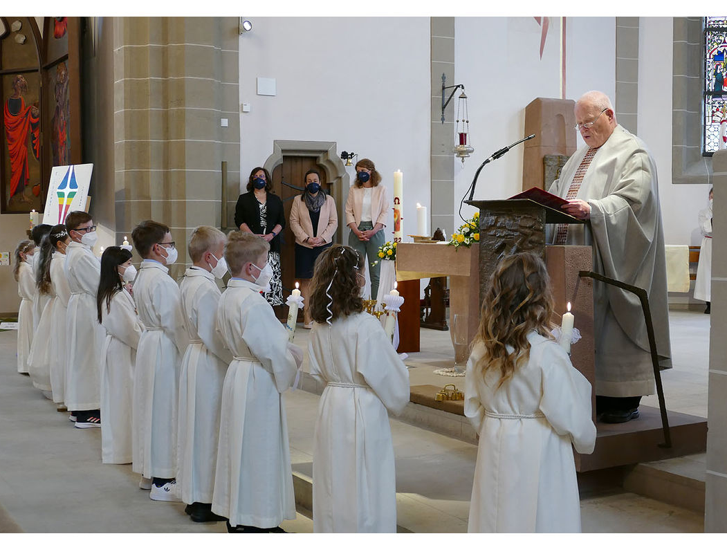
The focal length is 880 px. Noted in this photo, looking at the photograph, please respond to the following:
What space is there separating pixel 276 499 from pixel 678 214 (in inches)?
399

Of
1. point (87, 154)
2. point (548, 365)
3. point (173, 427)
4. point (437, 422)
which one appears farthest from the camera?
point (87, 154)

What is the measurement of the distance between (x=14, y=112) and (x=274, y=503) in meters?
11.2

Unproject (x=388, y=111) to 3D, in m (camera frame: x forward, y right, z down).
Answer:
(10.97, 0.31, -2.01)

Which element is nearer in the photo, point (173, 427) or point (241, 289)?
point (241, 289)

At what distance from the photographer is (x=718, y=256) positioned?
10.3 feet

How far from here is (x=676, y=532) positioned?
3695mm

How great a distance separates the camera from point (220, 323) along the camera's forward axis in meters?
3.82

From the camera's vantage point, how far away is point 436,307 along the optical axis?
32.6 ft

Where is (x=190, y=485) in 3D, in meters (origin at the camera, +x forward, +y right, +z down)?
(4.16, -0.82, 1.01)

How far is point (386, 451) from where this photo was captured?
3.41 m

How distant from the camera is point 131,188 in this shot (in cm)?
995

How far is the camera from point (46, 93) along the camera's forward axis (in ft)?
40.7

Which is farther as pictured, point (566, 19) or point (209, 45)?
point (566, 19)

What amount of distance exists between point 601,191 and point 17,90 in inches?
432

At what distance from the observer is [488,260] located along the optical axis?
430 cm

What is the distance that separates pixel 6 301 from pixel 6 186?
1.75m

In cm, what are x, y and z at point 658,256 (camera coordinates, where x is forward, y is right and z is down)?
(455, 153, -8)

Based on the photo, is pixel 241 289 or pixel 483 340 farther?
pixel 241 289

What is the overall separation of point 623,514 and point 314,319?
173 centimetres

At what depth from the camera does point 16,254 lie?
28.2 ft

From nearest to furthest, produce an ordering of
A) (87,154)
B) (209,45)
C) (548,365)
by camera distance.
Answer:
(548,365) → (209,45) → (87,154)

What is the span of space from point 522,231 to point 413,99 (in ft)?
23.8
